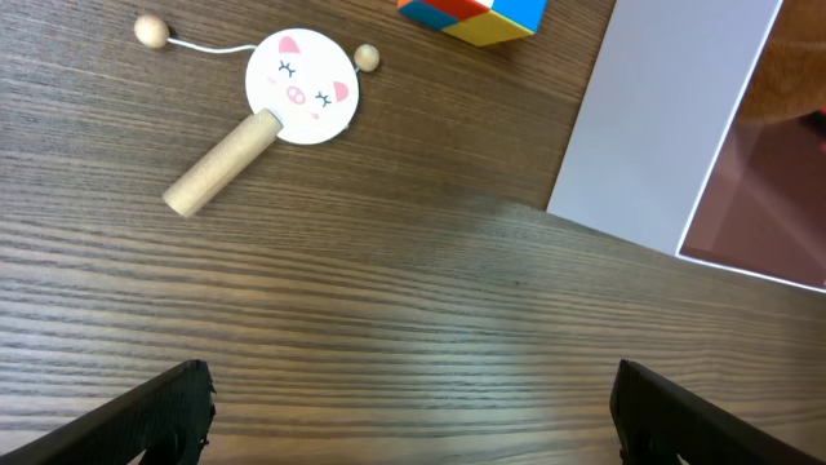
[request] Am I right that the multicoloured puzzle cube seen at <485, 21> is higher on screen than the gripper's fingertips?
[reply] Yes.
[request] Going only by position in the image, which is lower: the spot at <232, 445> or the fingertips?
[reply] The spot at <232, 445> is lower in the image.
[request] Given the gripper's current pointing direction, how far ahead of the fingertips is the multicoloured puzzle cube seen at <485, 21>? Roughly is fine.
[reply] Estimated 14 cm.
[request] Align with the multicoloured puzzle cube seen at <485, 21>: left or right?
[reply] The answer is right.
